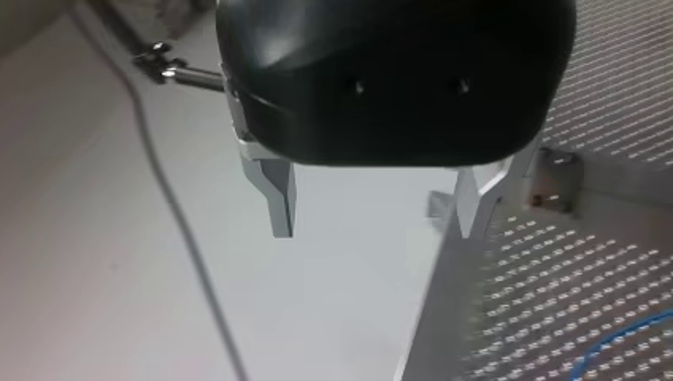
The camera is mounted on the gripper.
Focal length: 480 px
the spot at [342, 277] depth estimate = 1.31 m
d(the spot at [342, 277], the spot at [513, 262]) = 0.85 m
the spot at [92, 353] ↔ the spot at [110, 253] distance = 0.32 m
the spot at [245, 207] z-depth = 1.52 m
the spot at [196, 153] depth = 1.69 m
the spot at [92, 353] camera range = 1.22 m
the spot at [513, 262] observed depth = 0.49 m
